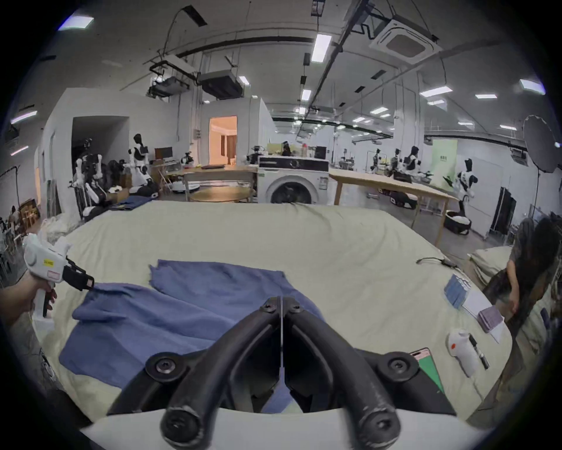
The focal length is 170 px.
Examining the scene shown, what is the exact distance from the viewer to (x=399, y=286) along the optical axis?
36.0 centimetres

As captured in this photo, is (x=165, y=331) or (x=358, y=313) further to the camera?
(x=358, y=313)

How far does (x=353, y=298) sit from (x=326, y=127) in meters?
8.15

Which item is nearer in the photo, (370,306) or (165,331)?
(165,331)

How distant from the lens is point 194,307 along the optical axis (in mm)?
269

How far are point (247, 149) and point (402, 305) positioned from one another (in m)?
6.33

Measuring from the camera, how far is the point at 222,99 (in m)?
4.78

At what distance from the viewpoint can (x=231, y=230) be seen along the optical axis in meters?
0.63

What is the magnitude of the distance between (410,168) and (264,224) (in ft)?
13.54

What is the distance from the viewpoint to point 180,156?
4.93 meters

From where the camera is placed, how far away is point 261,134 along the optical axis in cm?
580.8

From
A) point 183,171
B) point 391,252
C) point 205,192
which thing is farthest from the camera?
point 205,192

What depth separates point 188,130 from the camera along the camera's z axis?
4.62 meters

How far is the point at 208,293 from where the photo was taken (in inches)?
12.23

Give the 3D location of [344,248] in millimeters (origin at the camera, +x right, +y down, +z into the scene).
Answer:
(216, 79, 537)

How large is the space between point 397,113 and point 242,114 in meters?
5.86

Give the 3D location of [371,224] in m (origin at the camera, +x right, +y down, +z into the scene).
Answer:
(0.446, -0.005, 0.747)

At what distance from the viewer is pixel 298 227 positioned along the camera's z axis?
67.9cm

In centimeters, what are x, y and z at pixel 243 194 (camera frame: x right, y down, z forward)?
(-40.7, -34.2, 178.0)

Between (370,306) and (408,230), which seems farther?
(408,230)

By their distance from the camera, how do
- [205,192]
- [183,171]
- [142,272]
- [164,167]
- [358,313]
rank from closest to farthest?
[358,313]
[142,272]
[183,171]
[205,192]
[164,167]

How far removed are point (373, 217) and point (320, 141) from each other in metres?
7.34

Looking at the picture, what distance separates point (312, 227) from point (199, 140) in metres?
6.46
